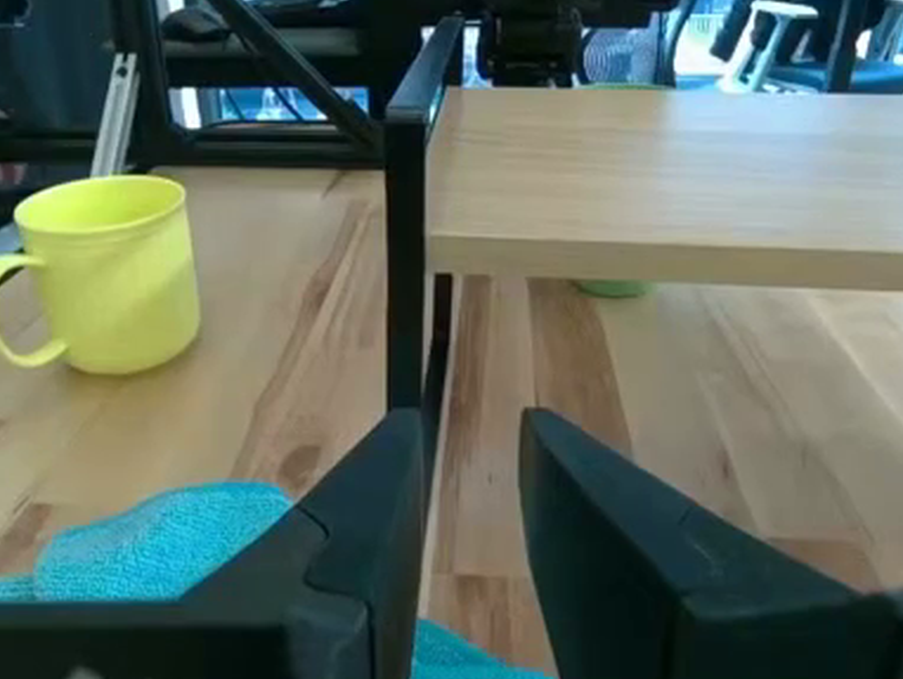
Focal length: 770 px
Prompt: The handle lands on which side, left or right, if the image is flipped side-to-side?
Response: Right.

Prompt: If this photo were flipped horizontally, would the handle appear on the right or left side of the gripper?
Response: Right.

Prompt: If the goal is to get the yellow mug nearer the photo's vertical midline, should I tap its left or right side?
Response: Left.

